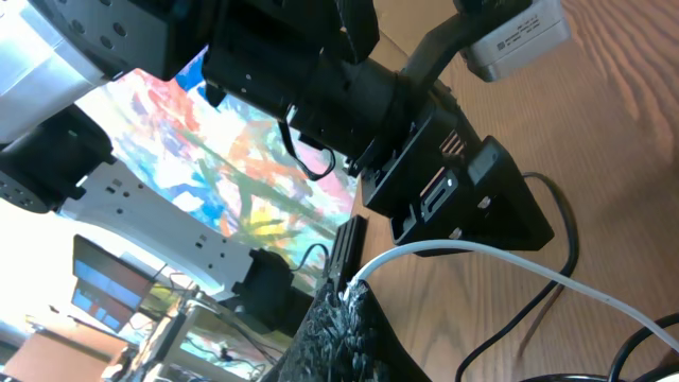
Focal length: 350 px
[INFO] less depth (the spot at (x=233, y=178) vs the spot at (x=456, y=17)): The spot at (x=456, y=17)
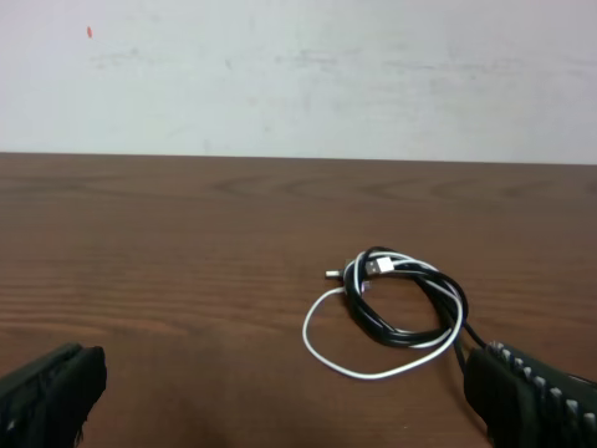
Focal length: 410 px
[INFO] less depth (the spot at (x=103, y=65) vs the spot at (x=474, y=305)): The spot at (x=474, y=305)
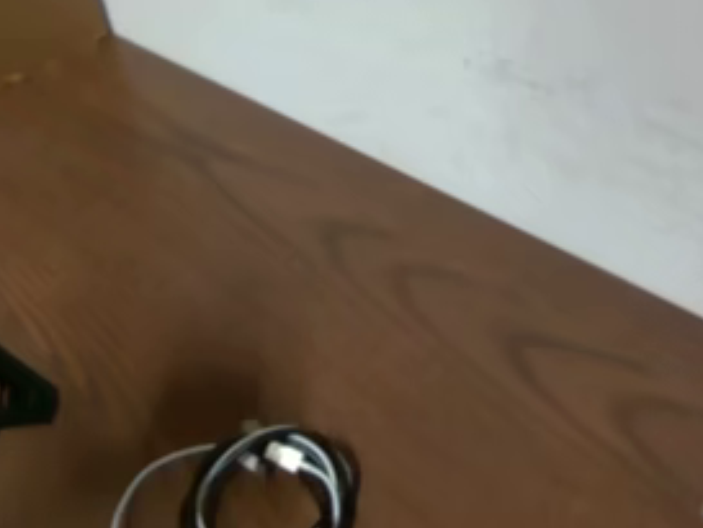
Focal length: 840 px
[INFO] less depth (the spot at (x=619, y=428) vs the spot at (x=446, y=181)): The spot at (x=619, y=428)
